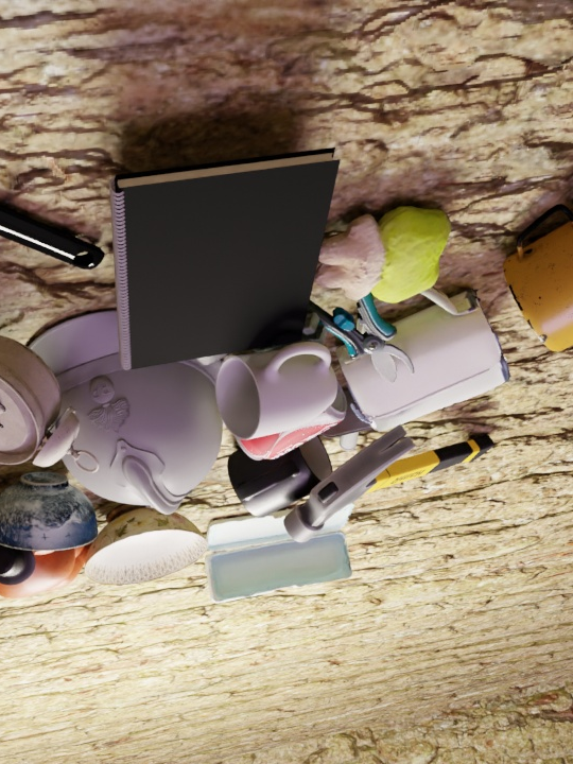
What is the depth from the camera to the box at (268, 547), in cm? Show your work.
Opposite edges: (205, 562), (346, 546)
Real size across the view ≈ 18.6 cm
Size in the image = √((346 - 205)² + (562 - 546)²) = 142 px
Focal length ≈ 970 px
Distance = focal length · real size / size in the image = 970 · 18.6 / 142 = 127.1 cm
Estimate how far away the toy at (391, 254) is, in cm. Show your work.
Opposite edges: (319, 252), (443, 252)
Real size across the view ≈ 10.0 cm
Size in the image = 443 - 319 = 124 px
Distance = focal length · real size / size in the image = 970 · 10.0 / 124 = 78.2 cm
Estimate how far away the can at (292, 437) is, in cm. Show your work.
Opposite edges: (245, 454), (347, 403)
Real size across the view ≈ 11.3 cm
Size in the image = √((347 - 245)² + (454 - 403)²) = 114 px
Distance = focal length · real size / size in the image = 970 · 11.3 / 114 = 96.1 cm
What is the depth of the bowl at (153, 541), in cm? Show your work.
Opposite edges: (83, 571), (205, 538)
Real size across the view ≈ 14.7 cm
Size in the image = √((205 - 83)² + (571 - 538)²) = 126 px
Distance = focal length · real size / size in the image = 970 · 14.7 / 126 = 113.2 cm
